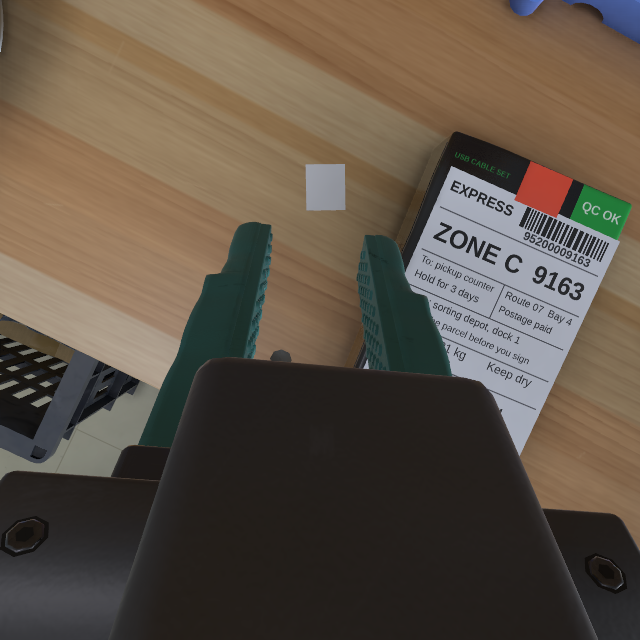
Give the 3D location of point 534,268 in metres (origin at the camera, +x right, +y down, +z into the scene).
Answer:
(0.112, -0.027, 0.257)

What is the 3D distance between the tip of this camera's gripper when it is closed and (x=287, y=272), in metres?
0.130

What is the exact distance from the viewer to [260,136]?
288mm

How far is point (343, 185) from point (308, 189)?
0.068 feet

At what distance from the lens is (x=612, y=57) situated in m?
0.290

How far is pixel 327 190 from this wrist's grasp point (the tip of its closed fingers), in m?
0.136

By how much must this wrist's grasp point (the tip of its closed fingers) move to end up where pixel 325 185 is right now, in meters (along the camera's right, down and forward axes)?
(0.005, -0.056, 0.124)

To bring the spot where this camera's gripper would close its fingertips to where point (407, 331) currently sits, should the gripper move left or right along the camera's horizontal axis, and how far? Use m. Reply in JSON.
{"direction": "right", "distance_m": 0.022}

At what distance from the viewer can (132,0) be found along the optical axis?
0.280 m

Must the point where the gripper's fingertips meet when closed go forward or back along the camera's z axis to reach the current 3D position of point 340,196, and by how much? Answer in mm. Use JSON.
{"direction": "forward", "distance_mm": 125}

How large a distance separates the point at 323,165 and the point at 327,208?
2.5 centimetres

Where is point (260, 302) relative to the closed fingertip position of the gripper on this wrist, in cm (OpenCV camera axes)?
(-1.4, 1.9, -3.8)

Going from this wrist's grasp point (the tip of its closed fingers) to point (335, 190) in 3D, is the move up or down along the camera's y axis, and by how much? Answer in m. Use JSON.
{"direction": "up", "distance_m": 0.053}

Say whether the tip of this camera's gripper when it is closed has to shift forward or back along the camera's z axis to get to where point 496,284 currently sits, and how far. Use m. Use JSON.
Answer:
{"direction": "forward", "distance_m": 0.090}

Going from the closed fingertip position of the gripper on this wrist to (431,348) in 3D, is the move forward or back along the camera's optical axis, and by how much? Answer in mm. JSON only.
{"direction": "back", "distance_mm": 56}

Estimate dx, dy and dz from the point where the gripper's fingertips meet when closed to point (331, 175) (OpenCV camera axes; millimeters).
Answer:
(8, -62, 124)

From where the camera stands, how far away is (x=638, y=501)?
31.5 centimetres

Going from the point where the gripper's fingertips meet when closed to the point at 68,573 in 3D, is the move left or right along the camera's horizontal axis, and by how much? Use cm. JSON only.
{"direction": "left", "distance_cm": 2.5}

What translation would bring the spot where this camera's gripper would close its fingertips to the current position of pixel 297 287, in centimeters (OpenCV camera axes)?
(-1.2, 0.4, 13.0)
